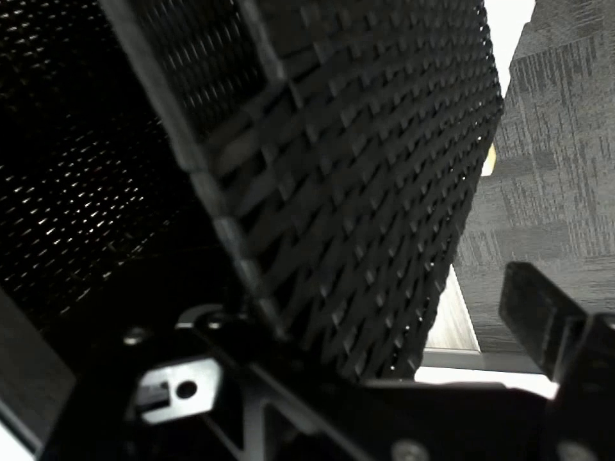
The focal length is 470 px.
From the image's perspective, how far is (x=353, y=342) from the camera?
14.5cm

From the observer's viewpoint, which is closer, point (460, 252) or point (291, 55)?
point (291, 55)

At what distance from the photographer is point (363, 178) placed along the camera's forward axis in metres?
0.160

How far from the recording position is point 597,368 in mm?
94

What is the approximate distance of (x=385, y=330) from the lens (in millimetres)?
165

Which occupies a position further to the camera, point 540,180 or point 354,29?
point 540,180

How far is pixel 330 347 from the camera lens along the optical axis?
0.134 meters

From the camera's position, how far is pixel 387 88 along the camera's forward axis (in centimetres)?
18.2

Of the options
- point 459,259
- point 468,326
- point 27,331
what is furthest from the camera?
point 468,326

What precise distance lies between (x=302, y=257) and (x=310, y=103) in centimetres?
4.4

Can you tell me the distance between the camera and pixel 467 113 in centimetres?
28.2

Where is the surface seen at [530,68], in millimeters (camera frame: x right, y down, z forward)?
(565, -412, 1215)

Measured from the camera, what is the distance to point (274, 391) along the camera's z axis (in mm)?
86

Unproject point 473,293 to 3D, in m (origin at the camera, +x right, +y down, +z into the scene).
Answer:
(0.585, 0.223, 1.674)

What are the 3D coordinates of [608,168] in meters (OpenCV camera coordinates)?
(0.798, -0.164, 1.273)

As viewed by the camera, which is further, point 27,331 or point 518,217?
point 518,217

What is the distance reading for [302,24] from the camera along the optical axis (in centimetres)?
13.3

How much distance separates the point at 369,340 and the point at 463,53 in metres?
0.205

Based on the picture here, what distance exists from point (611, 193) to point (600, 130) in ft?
0.617

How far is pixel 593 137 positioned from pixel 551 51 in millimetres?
254

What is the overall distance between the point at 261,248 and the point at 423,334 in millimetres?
103

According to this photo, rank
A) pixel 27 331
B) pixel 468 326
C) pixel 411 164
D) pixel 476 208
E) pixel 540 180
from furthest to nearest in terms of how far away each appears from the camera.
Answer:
1. pixel 468 326
2. pixel 476 208
3. pixel 540 180
4. pixel 411 164
5. pixel 27 331

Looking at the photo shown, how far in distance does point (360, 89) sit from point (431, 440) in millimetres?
121
